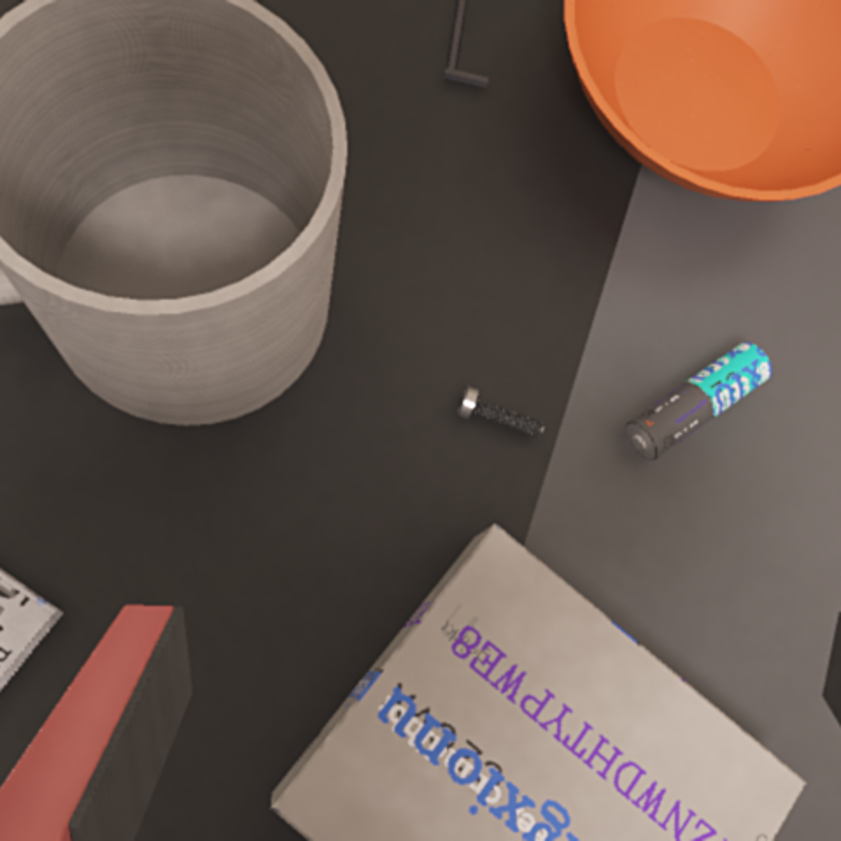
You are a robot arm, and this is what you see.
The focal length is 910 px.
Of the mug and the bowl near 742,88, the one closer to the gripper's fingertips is the mug.
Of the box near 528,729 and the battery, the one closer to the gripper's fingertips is the box.
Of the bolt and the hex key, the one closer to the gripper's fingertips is the bolt.
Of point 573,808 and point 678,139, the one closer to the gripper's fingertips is point 573,808.
